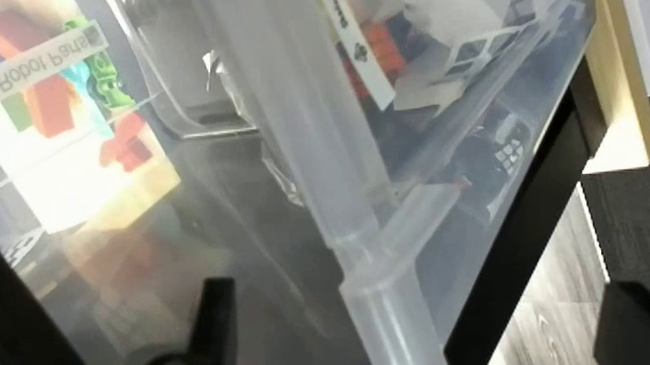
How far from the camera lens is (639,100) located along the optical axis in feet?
1.511

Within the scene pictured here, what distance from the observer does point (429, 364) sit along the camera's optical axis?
17.3 centimetres

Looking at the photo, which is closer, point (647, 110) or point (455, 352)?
point (455, 352)

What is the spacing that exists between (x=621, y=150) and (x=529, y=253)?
15.4 centimetres

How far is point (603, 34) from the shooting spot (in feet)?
1.422

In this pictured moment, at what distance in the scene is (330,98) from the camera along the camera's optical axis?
16.4 centimetres

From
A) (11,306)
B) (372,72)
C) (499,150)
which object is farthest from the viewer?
(499,150)

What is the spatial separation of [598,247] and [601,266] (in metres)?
0.055

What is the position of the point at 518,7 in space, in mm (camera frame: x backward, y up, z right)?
(-355, 88, 97)

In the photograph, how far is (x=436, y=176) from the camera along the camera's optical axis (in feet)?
0.686

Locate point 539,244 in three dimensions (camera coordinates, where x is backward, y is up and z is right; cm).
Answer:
(-36.6, -3.4, 11.4)

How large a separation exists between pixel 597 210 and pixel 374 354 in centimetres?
146.8

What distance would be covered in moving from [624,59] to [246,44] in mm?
359

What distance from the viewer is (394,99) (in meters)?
0.257

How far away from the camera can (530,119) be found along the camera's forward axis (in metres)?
0.306

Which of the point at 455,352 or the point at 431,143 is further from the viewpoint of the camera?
the point at 455,352

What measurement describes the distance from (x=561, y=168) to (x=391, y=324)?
269 millimetres

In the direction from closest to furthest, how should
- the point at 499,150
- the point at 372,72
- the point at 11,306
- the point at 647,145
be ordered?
the point at 11,306 → the point at 372,72 → the point at 499,150 → the point at 647,145

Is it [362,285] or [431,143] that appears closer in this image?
[362,285]

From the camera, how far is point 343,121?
0.556ft

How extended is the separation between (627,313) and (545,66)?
20.6 centimetres

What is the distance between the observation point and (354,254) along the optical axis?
0.545 feet

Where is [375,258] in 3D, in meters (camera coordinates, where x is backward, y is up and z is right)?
(-0.167, -0.019, 0.012)
